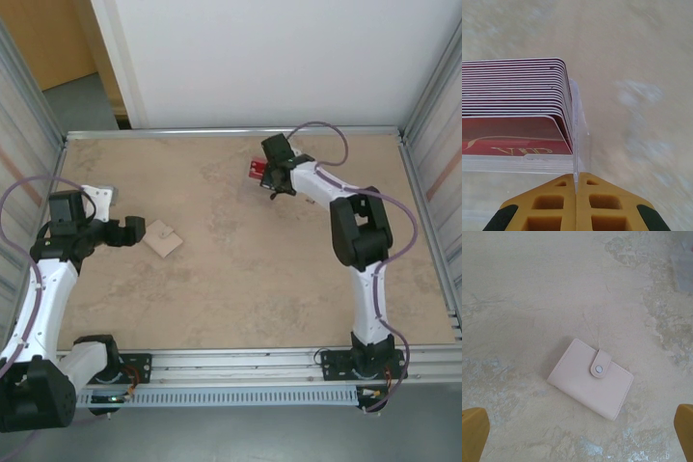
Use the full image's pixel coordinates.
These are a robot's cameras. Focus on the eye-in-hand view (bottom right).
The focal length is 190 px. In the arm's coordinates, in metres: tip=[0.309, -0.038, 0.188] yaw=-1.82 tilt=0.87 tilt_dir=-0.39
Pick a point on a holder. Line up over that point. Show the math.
Holder: pixel (590, 377)
Where the gripper would land: (556, 420)
Error right in the picture: about 0.042 m
Error up in the picture: about 0.055 m
Picture right, in the arm's axes = (cos(yaw), sin(yaw)) = (cos(-1.82), sin(-1.82)) = (-0.247, -0.969)
Picture up, in the arm's axes = (-sin(yaw), cos(yaw)) = (0.969, -0.247)
Move = error right * picture right + error up * picture up = 0.042 * (-0.247, -0.969) + 0.055 * (0.969, -0.247) = (0.043, -0.054) m
New position = tip + move = (0.309, -0.038) + (0.043, -0.054) = (0.352, -0.092) m
Distance to move = sqrt(0.043^2 + (-0.054)^2) = 0.069 m
Lined up already (within 0.02 m)? 0.069 >= 0.02, so no
